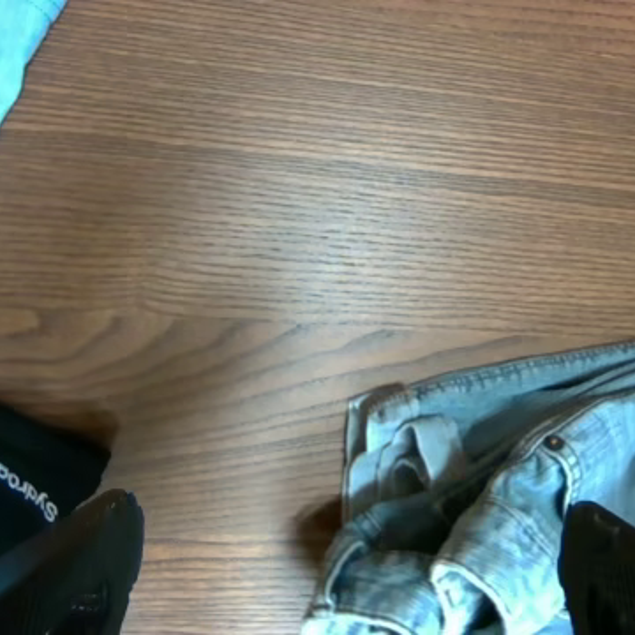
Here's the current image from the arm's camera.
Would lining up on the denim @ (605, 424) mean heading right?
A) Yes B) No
A)
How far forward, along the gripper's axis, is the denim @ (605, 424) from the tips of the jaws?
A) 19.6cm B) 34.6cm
A)
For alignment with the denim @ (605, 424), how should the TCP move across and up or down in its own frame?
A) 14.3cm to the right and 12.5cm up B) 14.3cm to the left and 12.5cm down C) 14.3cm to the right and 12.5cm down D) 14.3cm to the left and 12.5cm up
C)
